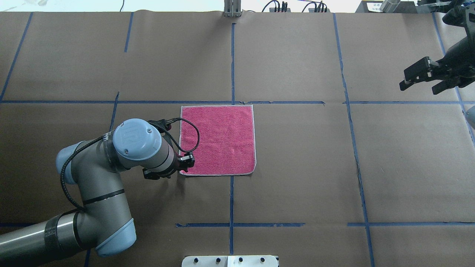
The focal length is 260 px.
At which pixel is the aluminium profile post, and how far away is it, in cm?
(232, 8), 99.2 cm
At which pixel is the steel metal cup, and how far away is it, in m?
(387, 6), 1.077 m
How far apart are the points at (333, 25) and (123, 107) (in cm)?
85.1
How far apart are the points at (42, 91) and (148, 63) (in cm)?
37.1
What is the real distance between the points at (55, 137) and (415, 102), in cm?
121.8
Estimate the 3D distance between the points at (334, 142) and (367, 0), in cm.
70.6
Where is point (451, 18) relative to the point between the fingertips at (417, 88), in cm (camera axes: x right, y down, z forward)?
-1.6, -11.9, -12.2
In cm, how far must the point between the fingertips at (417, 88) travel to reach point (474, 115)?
21.5
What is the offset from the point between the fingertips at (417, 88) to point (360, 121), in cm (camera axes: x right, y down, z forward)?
-2.8, 6.8, 23.6
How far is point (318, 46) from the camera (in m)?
0.98
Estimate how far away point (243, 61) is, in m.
0.96
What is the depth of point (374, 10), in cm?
107.8
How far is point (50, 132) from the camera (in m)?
0.85
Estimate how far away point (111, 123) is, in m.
0.86
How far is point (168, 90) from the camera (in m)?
0.91
